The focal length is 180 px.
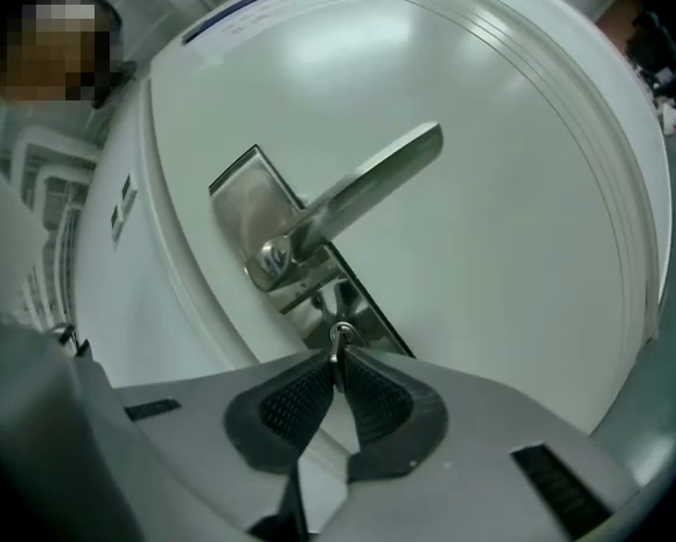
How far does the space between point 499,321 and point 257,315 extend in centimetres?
22.1

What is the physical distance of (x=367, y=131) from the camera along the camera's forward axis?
0.418 ft

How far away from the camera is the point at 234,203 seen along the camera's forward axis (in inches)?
5.58

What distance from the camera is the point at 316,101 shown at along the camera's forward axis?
13.0 cm

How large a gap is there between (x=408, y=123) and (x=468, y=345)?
20.4cm

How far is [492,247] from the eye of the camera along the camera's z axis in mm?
121

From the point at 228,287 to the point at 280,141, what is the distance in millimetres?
148

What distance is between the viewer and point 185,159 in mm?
157

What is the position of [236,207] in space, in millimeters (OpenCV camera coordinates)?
(-92, -57, 141)

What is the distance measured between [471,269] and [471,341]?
0.07m

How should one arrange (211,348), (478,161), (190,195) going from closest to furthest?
(478,161)
(190,195)
(211,348)

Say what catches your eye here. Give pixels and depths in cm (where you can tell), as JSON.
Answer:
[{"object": "white door", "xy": [511, 272]}, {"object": "key", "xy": [340, 339]}, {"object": "lock plate", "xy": [243, 200], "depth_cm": 13.9}]

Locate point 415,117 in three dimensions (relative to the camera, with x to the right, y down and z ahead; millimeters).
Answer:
(70, -137, 120)

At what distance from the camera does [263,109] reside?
13.8cm

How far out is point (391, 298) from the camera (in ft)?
0.45

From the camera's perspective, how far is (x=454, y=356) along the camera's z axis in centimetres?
13.3

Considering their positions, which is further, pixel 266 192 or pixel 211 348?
pixel 211 348
